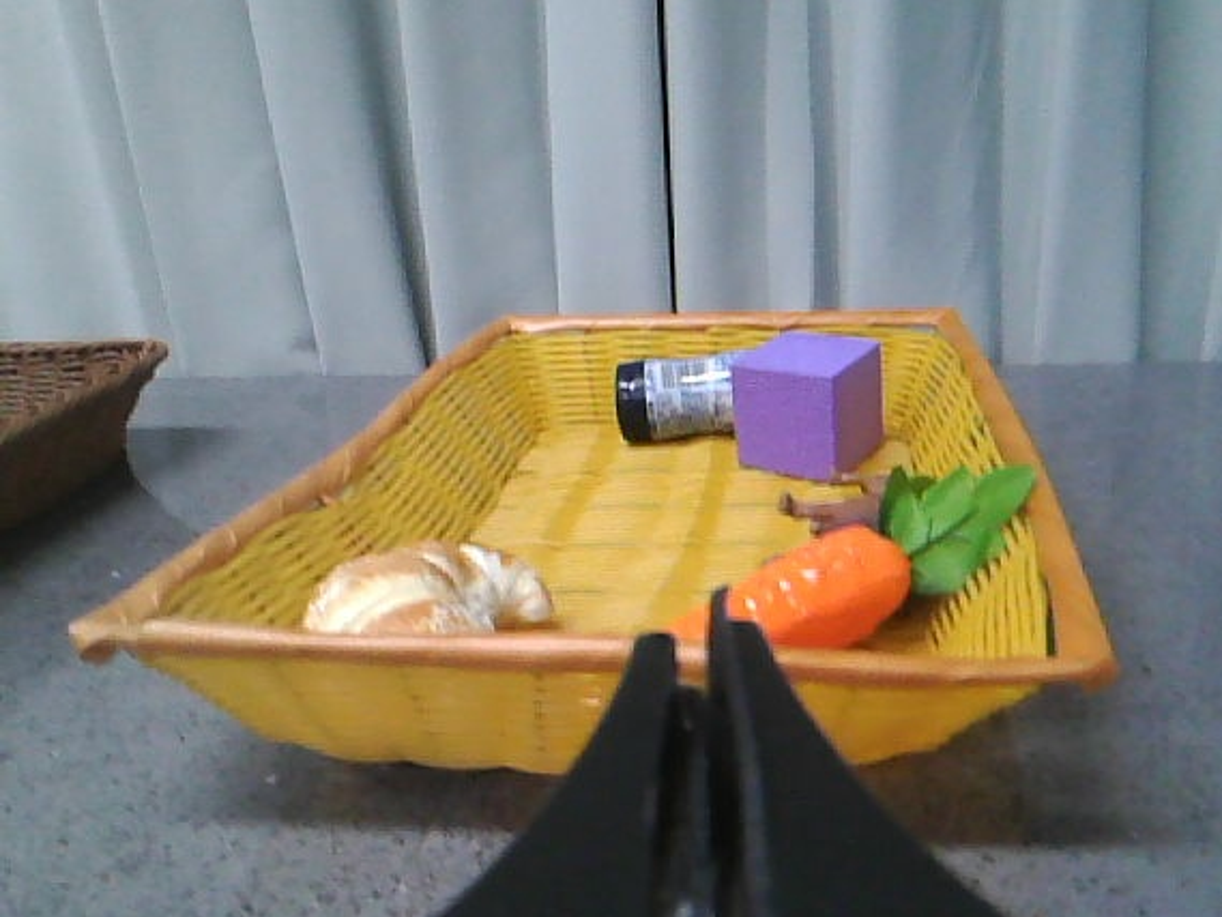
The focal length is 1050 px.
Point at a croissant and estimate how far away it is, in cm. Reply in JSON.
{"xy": [426, 593], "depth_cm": 34.7}
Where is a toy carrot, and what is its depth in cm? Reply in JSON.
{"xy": [838, 580], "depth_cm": 36.2}
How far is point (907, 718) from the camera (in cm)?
30.1
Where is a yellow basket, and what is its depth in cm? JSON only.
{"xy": [540, 690], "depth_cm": 29.1}
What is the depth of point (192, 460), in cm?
64.8
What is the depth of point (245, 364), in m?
0.85
